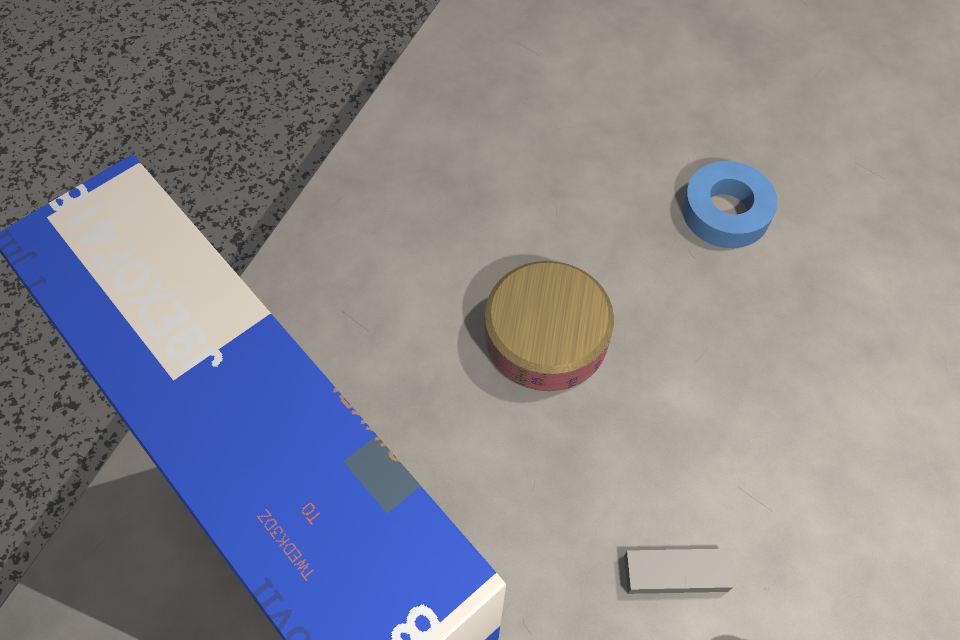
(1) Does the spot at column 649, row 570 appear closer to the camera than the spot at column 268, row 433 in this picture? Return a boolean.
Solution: False
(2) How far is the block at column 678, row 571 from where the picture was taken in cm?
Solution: About 53 cm.
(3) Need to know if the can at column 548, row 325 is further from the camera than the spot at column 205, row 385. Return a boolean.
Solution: True
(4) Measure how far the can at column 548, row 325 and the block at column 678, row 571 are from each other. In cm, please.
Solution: About 17 cm.
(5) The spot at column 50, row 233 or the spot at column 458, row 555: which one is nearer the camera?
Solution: The spot at column 458, row 555.
